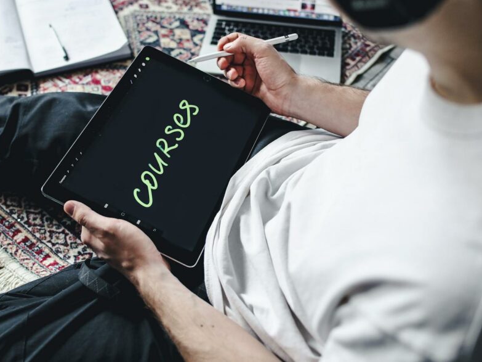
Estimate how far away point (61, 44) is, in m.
1.321
